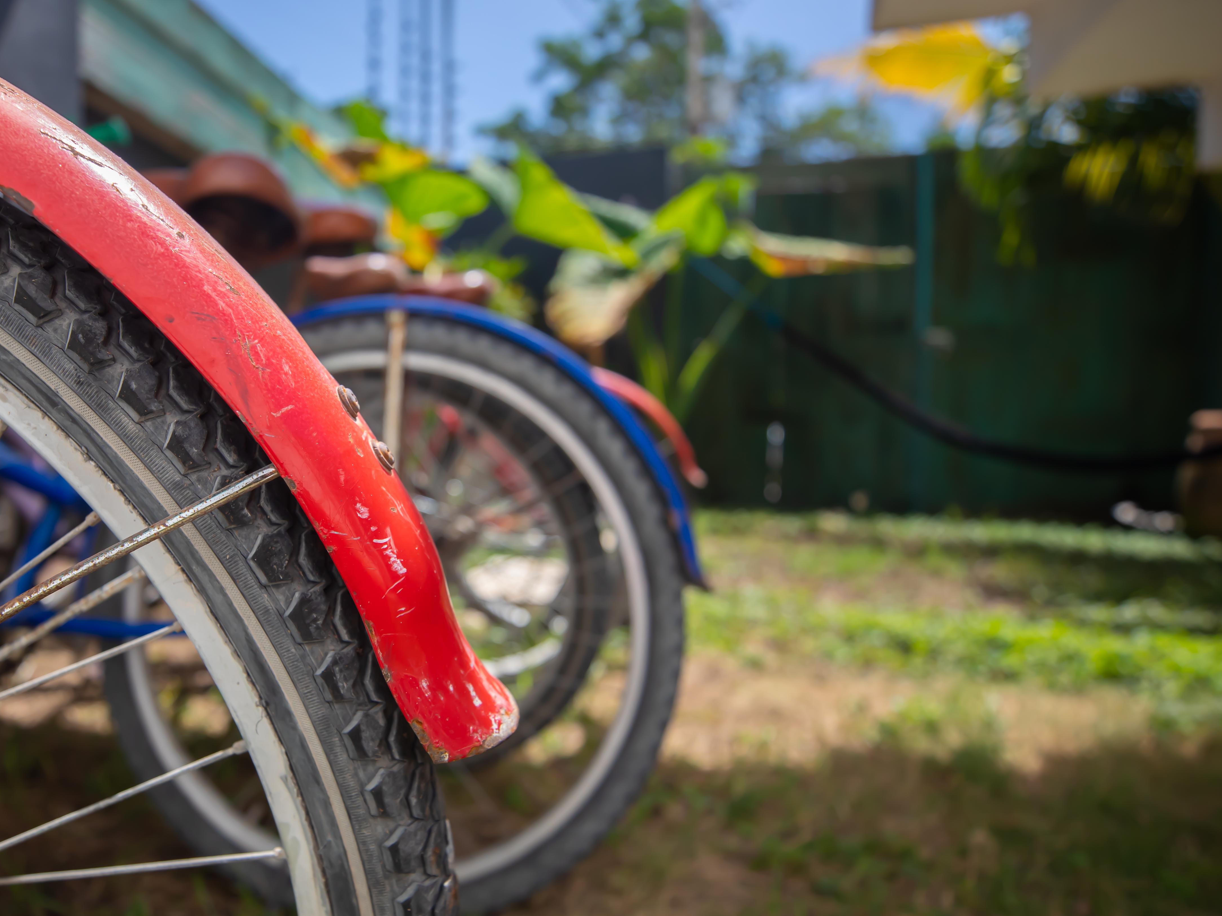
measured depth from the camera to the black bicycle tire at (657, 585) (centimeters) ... 107
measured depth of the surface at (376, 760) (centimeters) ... 62
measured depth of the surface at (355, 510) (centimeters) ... 61
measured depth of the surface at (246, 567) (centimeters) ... 62
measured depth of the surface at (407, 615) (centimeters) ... 62
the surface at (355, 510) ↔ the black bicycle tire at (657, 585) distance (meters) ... 0.55
